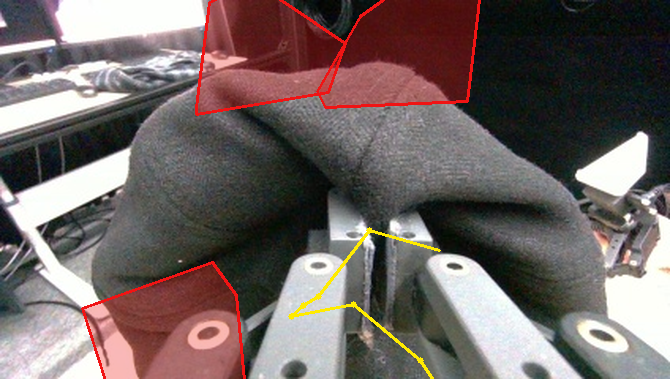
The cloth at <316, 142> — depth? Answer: 0.09m.
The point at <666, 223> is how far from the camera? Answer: 0.38m.
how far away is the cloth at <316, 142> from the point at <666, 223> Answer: 0.47m.
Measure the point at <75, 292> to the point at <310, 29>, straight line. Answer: 1.42m.
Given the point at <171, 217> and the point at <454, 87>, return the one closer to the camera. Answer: The point at <171, 217>.
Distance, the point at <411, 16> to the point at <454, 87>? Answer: 0.31m.
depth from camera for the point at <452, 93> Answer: 1.32m.
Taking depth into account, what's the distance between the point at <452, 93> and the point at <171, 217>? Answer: 1.38m.
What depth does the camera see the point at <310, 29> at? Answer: 1.46m.
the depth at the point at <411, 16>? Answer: 1.25m.
